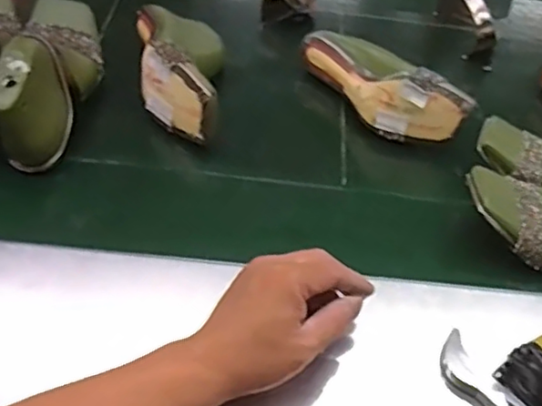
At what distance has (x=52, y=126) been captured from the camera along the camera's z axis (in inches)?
24.77

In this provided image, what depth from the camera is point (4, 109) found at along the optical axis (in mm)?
584

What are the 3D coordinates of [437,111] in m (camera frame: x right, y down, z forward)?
(0.183, -0.101, 0.688)

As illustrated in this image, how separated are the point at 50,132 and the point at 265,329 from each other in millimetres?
335

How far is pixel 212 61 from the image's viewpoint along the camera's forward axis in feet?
2.482

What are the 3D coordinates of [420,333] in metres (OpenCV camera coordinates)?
(0.124, 0.108, 0.513)

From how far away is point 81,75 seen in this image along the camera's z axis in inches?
26.91

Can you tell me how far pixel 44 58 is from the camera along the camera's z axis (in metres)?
0.632

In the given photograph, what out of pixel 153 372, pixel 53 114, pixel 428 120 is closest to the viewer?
pixel 153 372

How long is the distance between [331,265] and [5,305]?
10.07 inches

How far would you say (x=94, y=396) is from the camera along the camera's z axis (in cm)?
39.3

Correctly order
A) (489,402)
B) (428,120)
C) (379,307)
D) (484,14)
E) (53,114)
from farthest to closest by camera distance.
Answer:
(484,14)
(428,120)
(53,114)
(379,307)
(489,402)

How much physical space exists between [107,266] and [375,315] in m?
0.226

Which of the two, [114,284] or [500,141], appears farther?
[500,141]

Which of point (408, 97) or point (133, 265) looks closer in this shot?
point (133, 265)

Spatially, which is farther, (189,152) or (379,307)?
(189,152)

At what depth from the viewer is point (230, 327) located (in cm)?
41.6

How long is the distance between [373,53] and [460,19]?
0.582ft

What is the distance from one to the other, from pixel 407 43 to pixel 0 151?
54.2cm

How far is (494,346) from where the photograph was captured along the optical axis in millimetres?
505

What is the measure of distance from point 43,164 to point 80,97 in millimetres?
91

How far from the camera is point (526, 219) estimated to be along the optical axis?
0.583 meters

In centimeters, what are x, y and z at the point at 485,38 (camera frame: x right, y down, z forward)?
(28.3, -21.7, 82.6)
